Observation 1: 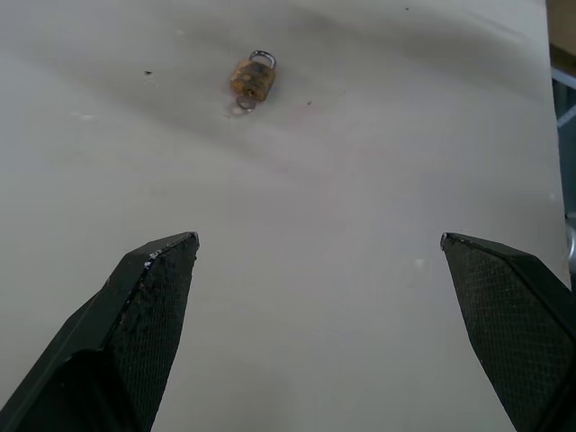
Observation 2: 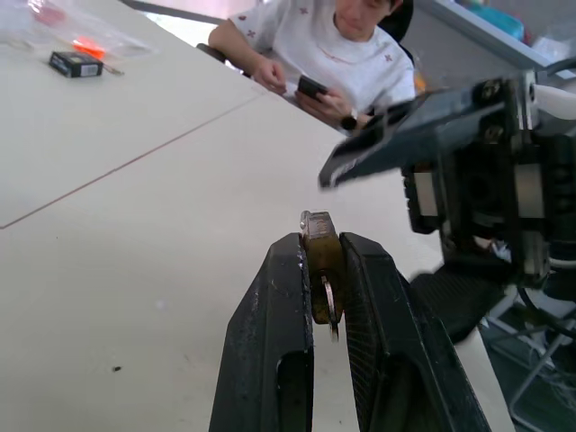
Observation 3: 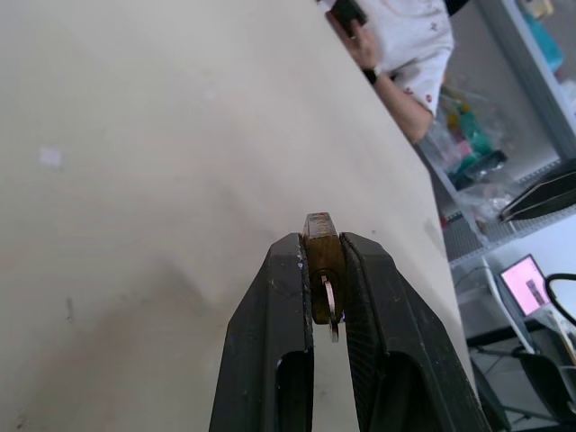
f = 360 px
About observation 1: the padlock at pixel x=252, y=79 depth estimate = 0.214 meters
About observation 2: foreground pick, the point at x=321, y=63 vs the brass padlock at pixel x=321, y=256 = the brass padlock at pixel x=321, y=256
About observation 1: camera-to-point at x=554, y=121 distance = 0.291 meters
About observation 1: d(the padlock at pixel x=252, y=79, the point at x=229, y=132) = 0.038 meters
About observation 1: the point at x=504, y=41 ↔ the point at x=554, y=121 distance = 0.104 meters
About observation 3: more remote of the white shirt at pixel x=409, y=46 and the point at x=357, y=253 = the white shirt at pixel x=409, y=46
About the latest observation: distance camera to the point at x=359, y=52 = 0.737 meters
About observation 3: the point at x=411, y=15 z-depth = 0.836 meters
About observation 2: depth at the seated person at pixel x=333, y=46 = 0.962 meters
